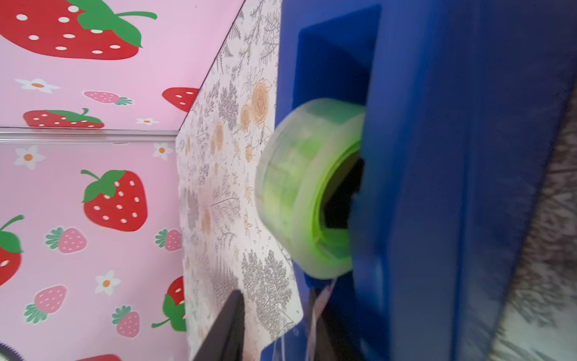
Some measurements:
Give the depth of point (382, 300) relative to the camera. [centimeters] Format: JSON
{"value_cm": 6.2}
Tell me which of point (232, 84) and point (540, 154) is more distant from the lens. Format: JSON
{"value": "point (232, 84)"}
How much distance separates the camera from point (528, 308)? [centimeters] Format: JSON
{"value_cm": 9.0}
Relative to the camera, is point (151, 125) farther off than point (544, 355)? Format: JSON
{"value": true}
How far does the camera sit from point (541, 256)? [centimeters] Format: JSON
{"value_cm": 8.6}
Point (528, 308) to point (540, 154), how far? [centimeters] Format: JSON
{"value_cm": 4.9}
